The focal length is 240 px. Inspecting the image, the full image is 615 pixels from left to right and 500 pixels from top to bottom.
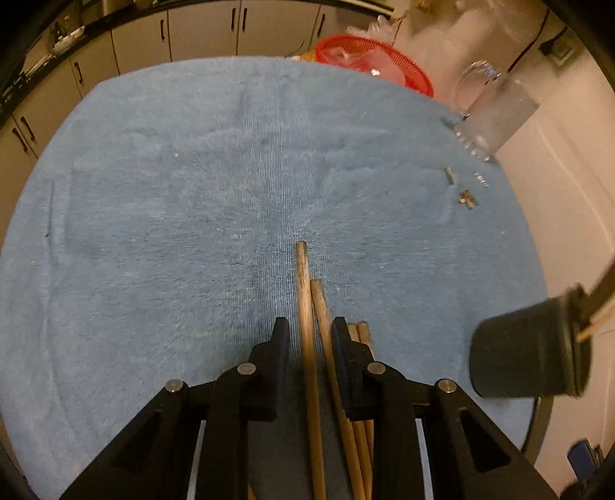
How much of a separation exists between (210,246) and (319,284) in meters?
0.070

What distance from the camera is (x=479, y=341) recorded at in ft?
0.477

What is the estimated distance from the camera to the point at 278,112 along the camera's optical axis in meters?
0.192

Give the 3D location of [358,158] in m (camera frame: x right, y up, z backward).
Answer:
(0.044, 0.092, -0.188)

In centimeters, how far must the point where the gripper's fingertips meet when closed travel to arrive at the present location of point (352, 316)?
3.0

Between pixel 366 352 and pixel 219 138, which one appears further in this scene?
pixel 219 138

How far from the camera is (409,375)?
0.133 metres

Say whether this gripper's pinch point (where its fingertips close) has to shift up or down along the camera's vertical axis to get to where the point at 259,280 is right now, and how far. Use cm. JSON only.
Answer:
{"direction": "up", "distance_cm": 2.6}

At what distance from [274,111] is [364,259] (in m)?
0.163

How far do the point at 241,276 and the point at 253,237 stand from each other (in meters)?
0.026

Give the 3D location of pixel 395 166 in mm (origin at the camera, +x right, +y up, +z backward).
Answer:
(83, 91, -196)

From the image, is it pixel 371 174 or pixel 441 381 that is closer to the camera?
pixel 441 381

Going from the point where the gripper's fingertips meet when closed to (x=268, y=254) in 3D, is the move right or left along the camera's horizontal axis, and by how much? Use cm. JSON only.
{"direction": "left", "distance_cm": 2.3}

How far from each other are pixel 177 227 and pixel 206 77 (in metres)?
0.218

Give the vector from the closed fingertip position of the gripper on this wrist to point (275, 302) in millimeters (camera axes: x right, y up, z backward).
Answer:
(-18, 13, -2)

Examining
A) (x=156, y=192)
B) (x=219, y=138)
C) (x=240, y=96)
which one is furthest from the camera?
(x=240, y=96)

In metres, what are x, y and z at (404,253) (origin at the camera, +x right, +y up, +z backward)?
(0.072, 0.008, -0.164)

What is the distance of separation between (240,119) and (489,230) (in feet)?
0.920

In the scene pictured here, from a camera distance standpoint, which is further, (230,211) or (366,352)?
(230,211)

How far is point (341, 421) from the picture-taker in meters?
0.112

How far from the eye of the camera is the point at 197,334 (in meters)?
0.117

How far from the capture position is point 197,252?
0.434 ft

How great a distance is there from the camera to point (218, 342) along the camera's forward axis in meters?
0.118

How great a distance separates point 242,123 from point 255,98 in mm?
49

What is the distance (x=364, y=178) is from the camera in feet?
0.593

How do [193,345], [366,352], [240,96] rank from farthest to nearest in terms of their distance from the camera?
[240,96], [193,345], [366,352]

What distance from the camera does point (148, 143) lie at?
15.2 centimetres
